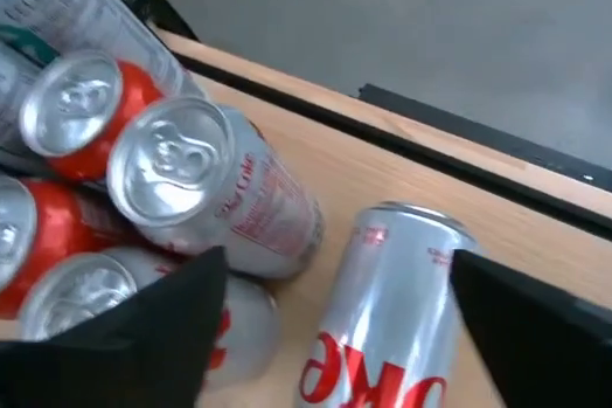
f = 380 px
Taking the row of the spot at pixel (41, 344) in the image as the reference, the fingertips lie above it.
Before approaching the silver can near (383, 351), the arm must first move 2.0cm to the right and 6.1cm down.
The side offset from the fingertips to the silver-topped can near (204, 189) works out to 5.0cm to the left.
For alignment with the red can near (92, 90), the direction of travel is left.
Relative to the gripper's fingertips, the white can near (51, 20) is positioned 13.6cm to the left, 7.2cm up and 10.2cm forward.
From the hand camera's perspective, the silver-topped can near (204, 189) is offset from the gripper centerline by 1.0cm up.
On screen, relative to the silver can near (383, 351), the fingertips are higher.
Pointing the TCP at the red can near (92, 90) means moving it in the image up.
